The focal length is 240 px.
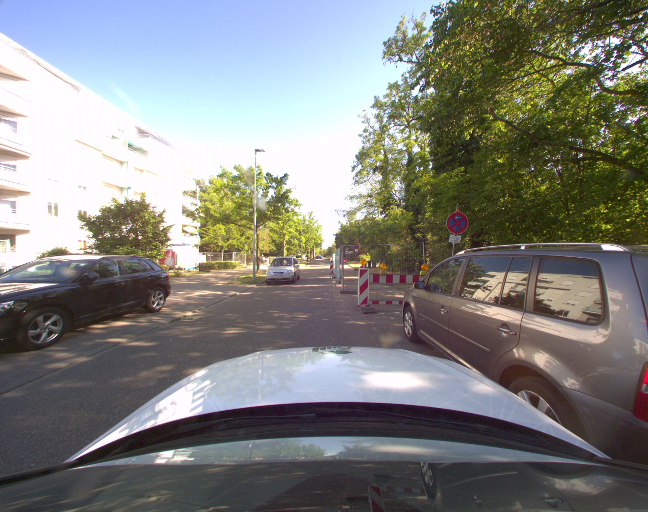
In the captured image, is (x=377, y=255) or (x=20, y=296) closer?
(x=20, y=296)

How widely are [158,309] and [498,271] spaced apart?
804 cm

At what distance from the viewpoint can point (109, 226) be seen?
13.7 meters

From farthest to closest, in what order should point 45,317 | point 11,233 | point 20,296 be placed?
1. point 11,233
2. point 45,317
3. point 20,296

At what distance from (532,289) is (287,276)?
42.2 ft

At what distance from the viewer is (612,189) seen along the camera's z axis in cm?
508

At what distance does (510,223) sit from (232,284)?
12.9m

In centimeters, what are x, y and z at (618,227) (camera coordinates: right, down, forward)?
(750, -69, 627)

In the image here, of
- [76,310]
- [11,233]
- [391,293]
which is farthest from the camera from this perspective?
[11,233]

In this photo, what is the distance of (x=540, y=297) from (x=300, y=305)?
21.3ft

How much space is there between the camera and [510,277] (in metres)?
2.21

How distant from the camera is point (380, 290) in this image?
10942mm

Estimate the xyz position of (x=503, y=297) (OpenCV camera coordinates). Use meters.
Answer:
(1.60, 0.39, 2.22)

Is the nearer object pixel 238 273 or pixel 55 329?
pixel 55 329

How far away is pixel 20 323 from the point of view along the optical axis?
12.8ft

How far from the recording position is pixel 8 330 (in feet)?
12.5

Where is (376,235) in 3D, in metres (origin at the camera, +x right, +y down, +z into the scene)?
(3.23, -1.29, 16.25)

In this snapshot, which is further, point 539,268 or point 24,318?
point 24,318

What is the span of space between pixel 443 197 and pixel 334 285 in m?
7.20

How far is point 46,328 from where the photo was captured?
4.23 metres

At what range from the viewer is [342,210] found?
80.8ft

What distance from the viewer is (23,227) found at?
1709cm

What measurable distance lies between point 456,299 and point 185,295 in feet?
33.5
